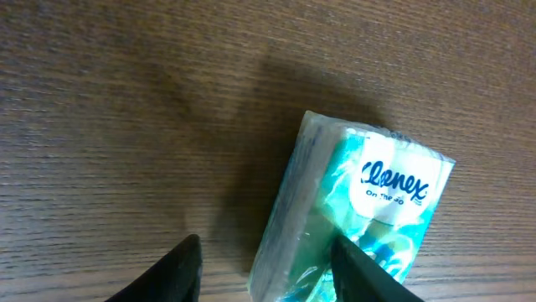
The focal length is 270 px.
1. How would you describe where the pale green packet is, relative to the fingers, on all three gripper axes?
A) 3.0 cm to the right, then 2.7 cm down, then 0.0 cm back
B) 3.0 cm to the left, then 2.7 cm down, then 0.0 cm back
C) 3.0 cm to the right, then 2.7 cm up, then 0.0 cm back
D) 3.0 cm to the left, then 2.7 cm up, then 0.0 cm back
C
